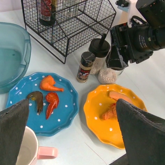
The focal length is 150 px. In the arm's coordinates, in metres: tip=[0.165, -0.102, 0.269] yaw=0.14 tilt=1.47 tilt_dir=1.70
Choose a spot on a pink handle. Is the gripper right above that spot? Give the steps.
Pink handle: pixel (47, 152)
Where the gripper would land: (59, 152)
Error right in the picture ≈ -0.026 m
Error up in the picture ≈ -0.020 m
Picture right, in the arm's axes = (cos(yaw), sin(yaw)) = (cos(0.14), sin(0.14)) = (0.990, 0.140)
Picture up, in the arm's axes = (-sin(yaw), cos(yaw)) = (-0.140, 0.990)
Move = error right * picture right + error up * picture up = -0.026 * (0.990, 0.140) + (-0.020) * (-0.140, 0.990) = (-0.023, -0.023) m
New position = tip + move = (0.165, -0.102) + (-0.023, -0.023) = (0.142, -0.125) m
Distance to move = sqrt((-0.023)^2 + (-0.023)^2) = 0.033 m
Lined up (within 0.02 m)? 0.033 >= 0.02, so no
